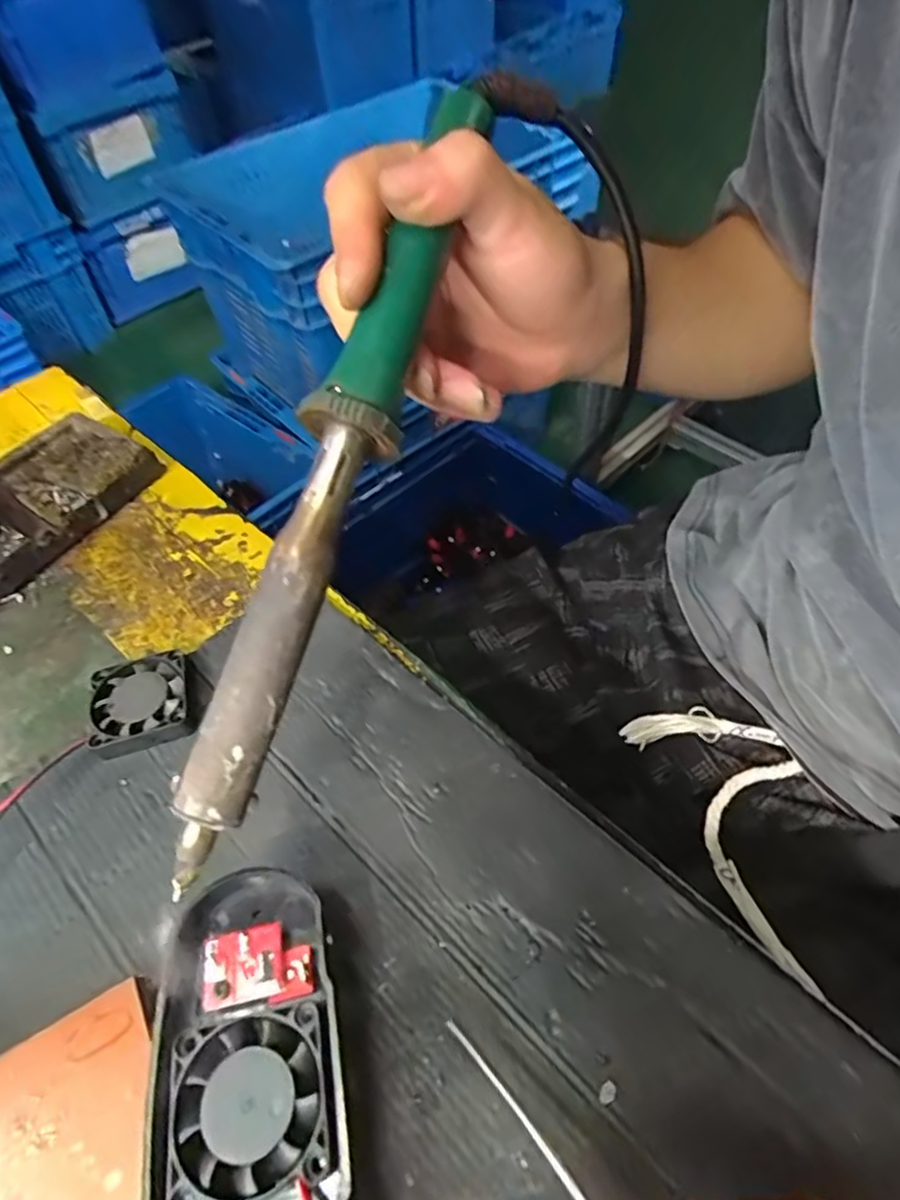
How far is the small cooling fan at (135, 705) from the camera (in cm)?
27.8
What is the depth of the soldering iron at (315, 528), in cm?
19.5
